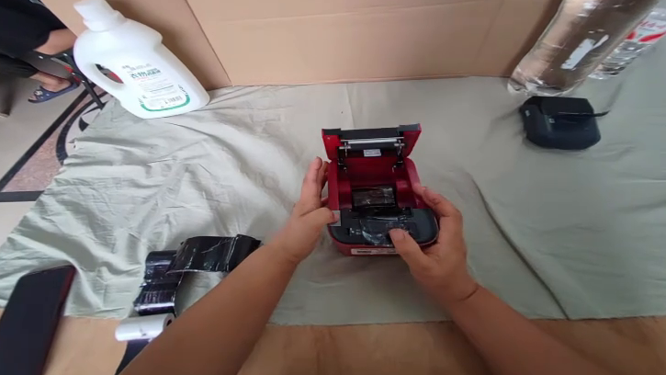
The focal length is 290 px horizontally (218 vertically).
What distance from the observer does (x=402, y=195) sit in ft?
1.34

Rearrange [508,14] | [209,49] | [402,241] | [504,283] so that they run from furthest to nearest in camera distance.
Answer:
[209,49], [508,14], [504,283], [402,241]

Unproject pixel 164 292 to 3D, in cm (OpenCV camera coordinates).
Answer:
(-22.0, 17.6, 40.5)

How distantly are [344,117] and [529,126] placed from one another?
1.067ft

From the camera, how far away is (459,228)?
1.125 feet

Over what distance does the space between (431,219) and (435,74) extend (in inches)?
18.89

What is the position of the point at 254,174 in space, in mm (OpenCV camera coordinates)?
(-140, -31, 505)

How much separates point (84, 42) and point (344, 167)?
1.720 ft

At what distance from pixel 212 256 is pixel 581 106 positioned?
645 mm

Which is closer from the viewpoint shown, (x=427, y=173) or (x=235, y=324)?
(x=235, y=324)

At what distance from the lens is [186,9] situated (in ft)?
1.42

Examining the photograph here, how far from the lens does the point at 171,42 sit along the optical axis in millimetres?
488

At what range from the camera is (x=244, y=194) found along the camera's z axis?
489 mm

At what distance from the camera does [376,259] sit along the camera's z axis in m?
0.43

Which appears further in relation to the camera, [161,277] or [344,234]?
[161,277]

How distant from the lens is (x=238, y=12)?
457mm

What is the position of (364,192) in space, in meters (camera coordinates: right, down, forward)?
(0.043, 0.006, 0.419)

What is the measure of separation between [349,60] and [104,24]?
1.497 ft

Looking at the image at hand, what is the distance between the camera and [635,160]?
0.51m

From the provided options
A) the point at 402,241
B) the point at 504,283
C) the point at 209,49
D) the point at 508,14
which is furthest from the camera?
the point at 209,49

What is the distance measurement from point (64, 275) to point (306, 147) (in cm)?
45.0

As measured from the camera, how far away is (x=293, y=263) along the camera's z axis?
349 millimetres
